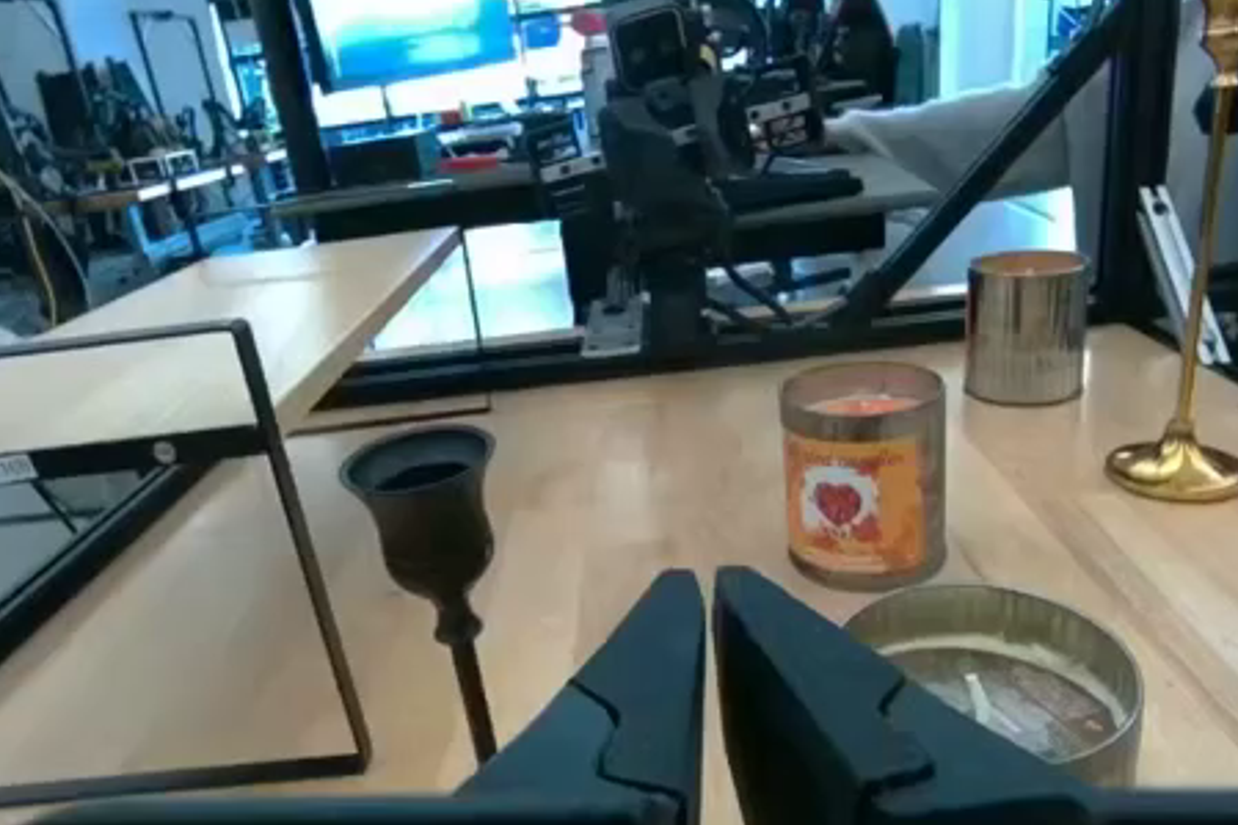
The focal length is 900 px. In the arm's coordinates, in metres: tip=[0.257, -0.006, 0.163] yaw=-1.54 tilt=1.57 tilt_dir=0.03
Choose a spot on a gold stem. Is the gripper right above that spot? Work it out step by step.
Gold stem: at (1222, 92)
Where the gripper would land: below the picture
Error right in the picture ~ 0.275 m
Error up in the picture ~ 0.345 m
Picture right, in the arm's axes = (cos(yaw), sin(yaw)) = (cos(-1.54), sin(-1.54)) = (0.031, -1.000)
Picture up, in the arm's axes = (-sin(yaw), cos(yaw)) = (1.000, 0.031)
Move = error right * picture right + error up * picture up = 0.275 * (0.031, -1.000) + 0.345 * (1.000, 0.031) = (0.354, -0.264) m
Goal = tip + move = (0.257, -0.006) + (0.354, -0.264) = (0.611, -0.270) m
Length of the move = sqrt(0.354**2 + (-0.264)**2) = 0.442 m
Lined up (within 0.02 m)? 0.442 >= 0.02, so no
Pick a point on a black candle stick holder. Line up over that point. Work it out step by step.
Black candle stick holder: at (414, 475)
Where the gripper would land: below the picture
Error right in the picture ~ -0.055 m
Error up in the picture ~ 0.083 m
Picture right, in the arm's axes = (cos(yaw), sin(yaw)) = (cos(-1.54), sin(-1.54)) = (0.031, -1.000)
Picture up, in the arm's axes = (-sin(yaw), cos(yaw)) = (1.000, 0.031)
Move = error right * picture right + error up * picture up = -0.055 * (0.031, -1.000) + 0.083 * (1.000, 0.031) = (0.081, 0.058) m
Goal = tip + move = (0.257, -0.006) + (0.081, 0.058) = (0.338, 0.052) m
Length of the move = sqrt(0.081**2 + 0.058**2) = 0.100 m
Already lined up (within 0.02 m)? 0.100 >= 0.02, so no
